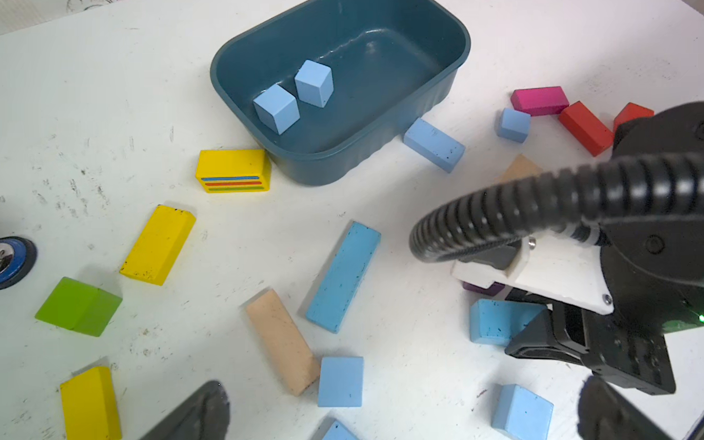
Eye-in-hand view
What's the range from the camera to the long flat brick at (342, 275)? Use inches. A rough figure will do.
I'd estimate 12 inches.

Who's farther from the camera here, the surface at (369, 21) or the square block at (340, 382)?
The surface at (369, 21) is the more distant one.

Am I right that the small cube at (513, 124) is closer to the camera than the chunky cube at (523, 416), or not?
No.

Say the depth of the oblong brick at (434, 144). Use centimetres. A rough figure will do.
Depth: 36 centimetres.

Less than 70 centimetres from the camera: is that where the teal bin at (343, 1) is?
Yes.

